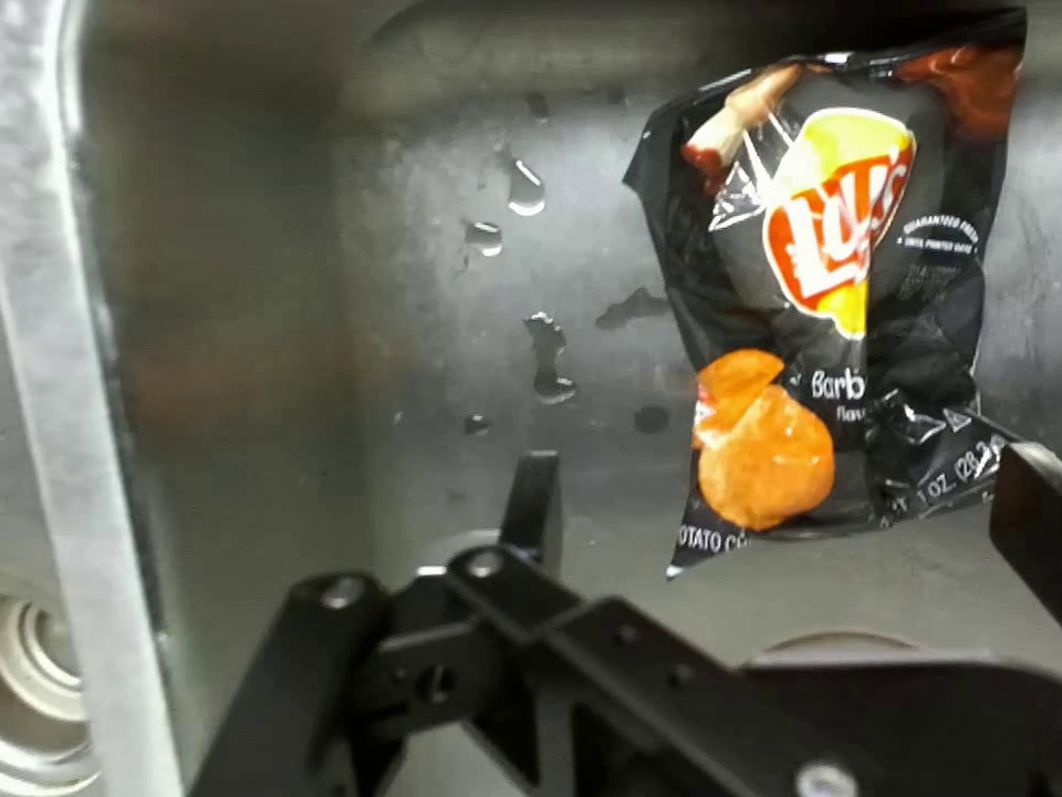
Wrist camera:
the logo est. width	1.2 inches.
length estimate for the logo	2.2 inches.
